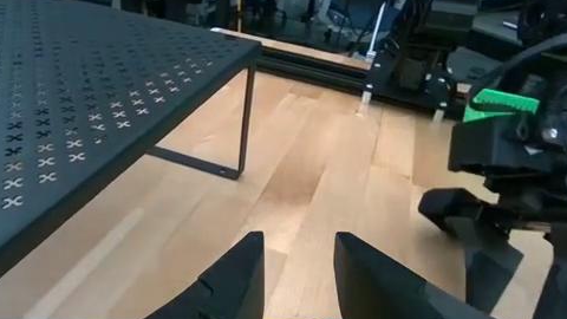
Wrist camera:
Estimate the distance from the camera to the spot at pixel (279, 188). 42.3 cm.
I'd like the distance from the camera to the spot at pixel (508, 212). 28.6 cm.
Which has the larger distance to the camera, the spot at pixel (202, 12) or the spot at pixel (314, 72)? The spot at pixel (202, 12).
